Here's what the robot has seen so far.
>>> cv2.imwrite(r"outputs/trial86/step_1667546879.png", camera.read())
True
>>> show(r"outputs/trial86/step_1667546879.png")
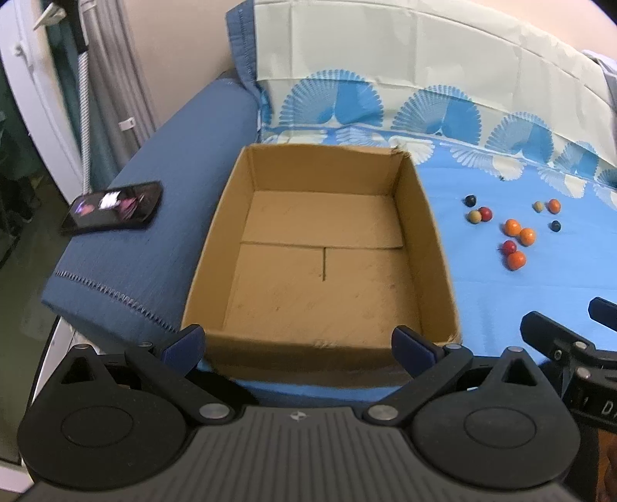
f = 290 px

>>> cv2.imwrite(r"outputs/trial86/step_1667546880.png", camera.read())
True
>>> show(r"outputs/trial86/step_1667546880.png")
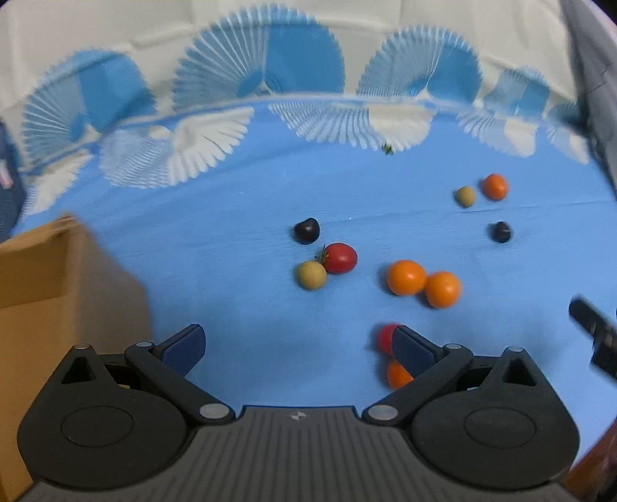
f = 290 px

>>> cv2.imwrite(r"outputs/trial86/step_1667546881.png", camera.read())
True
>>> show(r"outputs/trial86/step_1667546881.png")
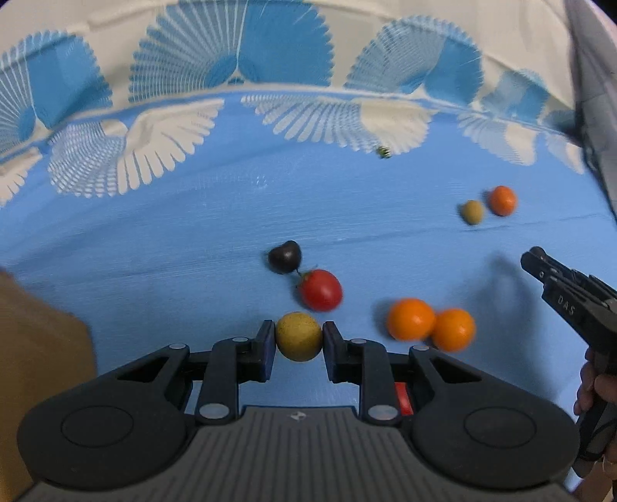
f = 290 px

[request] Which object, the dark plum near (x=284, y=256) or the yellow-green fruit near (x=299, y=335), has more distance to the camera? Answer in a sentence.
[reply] The dark plum is farther.
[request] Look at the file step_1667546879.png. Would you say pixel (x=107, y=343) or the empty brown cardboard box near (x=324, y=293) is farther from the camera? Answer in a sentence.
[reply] That's the empty brown cardboard box near (x=324, y=293).
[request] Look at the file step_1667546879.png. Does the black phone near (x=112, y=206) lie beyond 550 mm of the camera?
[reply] no
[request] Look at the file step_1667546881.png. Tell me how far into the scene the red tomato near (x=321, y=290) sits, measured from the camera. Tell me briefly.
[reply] 206 mm, roughly.
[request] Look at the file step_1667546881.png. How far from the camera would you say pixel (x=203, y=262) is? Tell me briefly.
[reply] Looks like 225 mm.
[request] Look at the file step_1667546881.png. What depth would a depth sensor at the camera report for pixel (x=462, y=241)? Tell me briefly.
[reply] Depth: 266 mm.
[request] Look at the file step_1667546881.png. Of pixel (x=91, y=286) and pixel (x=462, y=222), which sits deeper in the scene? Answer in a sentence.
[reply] My answer is pixel (x=462, y=222).
